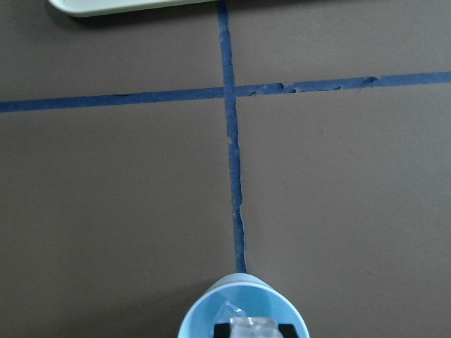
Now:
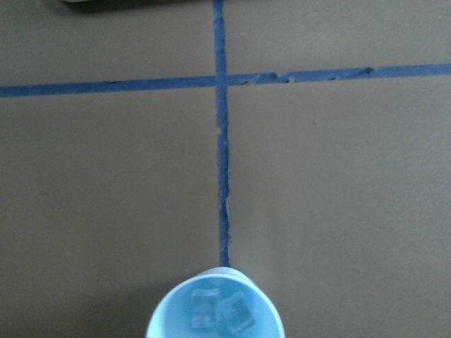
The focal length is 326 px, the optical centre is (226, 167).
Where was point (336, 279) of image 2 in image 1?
[349, 283]
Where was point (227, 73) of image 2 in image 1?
[235, 84]
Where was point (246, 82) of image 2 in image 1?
[254, 93]
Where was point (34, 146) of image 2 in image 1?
[46, 160]
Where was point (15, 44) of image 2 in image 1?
[24, 59]
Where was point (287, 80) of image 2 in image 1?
[294, 90]
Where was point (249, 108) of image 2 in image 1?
[258, 118]
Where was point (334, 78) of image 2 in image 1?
[339, 87]
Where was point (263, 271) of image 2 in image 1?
[277, 278]
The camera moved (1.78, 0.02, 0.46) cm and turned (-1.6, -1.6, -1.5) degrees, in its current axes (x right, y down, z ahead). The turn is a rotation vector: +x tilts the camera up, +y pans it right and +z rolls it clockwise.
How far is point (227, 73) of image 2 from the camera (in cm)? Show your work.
Match in image 1: (235, 84)
Lens distortion: small
Corrected for the turn = (235, 84) rotated by (1.6, 1.6, 1.5) degrees = (247, 75)
Disparity in x = 247 − 227 = 20 px
Pixels from centre = 247 − 226 = 21 px
Depth = (focal length × move right − pixels from centre × move ahead) ÷ disparity = (326 × 1.78 − 21 × 0.46) ÷ 20 = (580.28 − 9.66) ÷ 20 = 570.62 ÷ 20 = 28.5 cm
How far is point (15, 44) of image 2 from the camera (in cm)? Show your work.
Match in image 1: (24, 59)
Lens distortion: small
Corrected for the turn = (24, 59) rotated by (1.6, 1.6, 1.5) degrees = (37, 46)
Disparity in x = 37 − 15 = 22 px
Pixels from centre = 37 − 226 = -189 px
Depth = (focal length × move right − pixels from centre × move ahead) ÷ disparity = (326 × 1.78 − (-189) × 0.46) ÷ 22 = (580.28 − (-86.94)) ÷ 22 = 667.22 ÷ 22 = 30.3 cm
